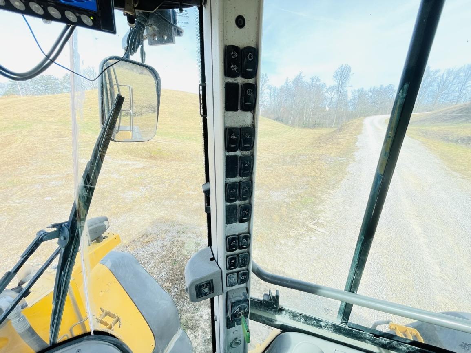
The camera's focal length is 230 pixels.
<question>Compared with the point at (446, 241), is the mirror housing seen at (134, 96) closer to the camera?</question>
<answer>yes</answer>
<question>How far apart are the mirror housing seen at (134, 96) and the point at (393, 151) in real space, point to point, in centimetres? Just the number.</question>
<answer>117.2</answer>
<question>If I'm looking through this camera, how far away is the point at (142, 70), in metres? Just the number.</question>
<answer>0.921</answer>
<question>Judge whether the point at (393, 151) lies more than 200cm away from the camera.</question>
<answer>no</answer>
